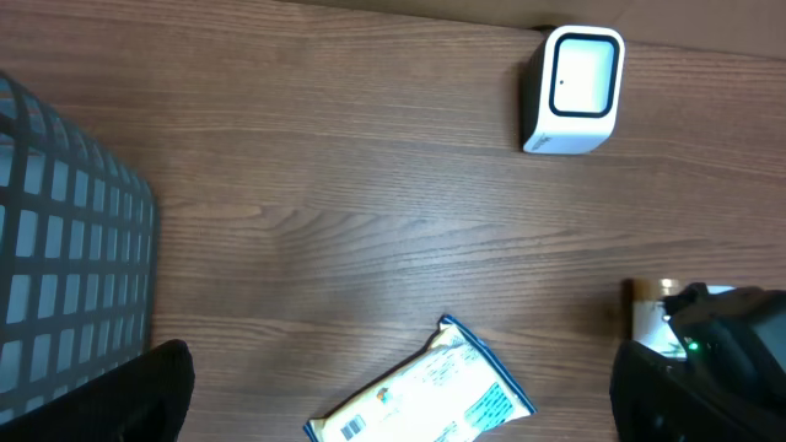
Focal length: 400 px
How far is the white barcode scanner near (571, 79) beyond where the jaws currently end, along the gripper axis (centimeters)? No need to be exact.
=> Close to 37 cm.
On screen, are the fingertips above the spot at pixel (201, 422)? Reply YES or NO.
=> YES.
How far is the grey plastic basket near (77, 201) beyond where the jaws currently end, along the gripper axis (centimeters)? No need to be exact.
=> Close to 18 cm.
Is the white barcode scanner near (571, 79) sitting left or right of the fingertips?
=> right
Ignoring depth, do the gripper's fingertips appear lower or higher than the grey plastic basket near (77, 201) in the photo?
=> In the photo, the gripper's fingertips appear lower than the grey plastic basket near (77, 201).
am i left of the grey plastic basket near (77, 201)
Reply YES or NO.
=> NO
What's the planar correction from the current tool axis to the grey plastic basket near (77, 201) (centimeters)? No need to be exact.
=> It's 22 cm to the left and 3 cm down in the gripper's frame.
